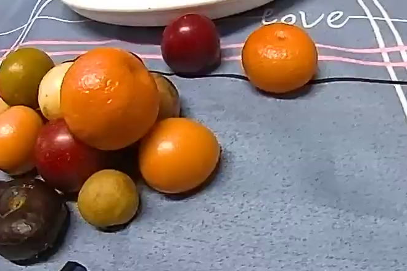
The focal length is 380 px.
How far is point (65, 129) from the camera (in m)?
0.17
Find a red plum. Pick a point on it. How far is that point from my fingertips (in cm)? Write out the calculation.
Where the fingertips would meet: at (253, 260), depth ≈ 12.9 cm
Red plum: at (191, 43), depth ≈ 22.6 cm
Ahead = object depth - fingertip depth = 22.6 - 12.9 = 9.7 cm
Right of the fingertips ≈ -3.8 cm
Down from the fingertips ≈ -10.6 cm
Straight-line distance = √(ahead² + right² + down²) = √(9.7² + (-3.8)² + (-10.6)²) = 14.9 cm
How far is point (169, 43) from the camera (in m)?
0.23
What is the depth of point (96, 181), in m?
0.16
